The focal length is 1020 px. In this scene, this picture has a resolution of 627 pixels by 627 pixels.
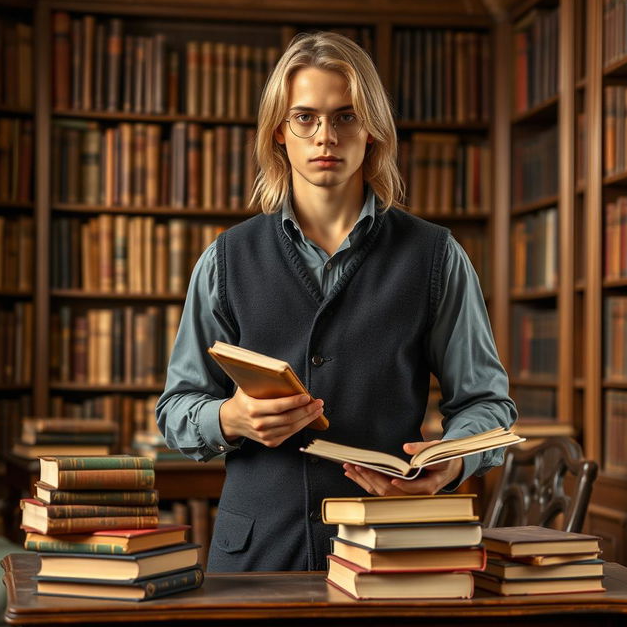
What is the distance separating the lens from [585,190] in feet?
12.5

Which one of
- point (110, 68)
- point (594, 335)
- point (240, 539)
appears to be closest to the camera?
point (240, 539)

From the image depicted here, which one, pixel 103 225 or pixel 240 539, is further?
pixel 103 225

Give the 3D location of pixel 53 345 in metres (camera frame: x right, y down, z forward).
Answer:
(-1.15, 0.14, 4.52)

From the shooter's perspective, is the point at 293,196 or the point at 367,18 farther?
the point at 367,18

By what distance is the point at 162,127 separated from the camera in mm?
4698

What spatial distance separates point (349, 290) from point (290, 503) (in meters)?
0.36

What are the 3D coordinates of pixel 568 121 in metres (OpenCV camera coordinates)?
(0.97, -0.73, 3.90)

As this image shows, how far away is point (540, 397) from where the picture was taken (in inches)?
165

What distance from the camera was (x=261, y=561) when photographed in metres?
1.67

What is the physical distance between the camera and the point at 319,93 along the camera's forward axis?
167cm

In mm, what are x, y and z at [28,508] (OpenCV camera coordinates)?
(-382, 261, 1372)

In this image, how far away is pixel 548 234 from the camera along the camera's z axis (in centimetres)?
414

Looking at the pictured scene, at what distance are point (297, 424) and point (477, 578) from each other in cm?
32

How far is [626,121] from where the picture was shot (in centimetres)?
353

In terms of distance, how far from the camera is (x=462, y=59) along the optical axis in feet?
15.4

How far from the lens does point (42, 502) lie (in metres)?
1.34

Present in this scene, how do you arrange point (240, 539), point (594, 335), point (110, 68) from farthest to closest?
point (110, 68) → point (594, 335) → point (240, 539)

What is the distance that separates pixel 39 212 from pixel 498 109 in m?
2.07

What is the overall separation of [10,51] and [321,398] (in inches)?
131

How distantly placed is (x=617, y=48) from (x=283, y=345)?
2385 millimetres

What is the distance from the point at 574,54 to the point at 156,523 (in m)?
3.06
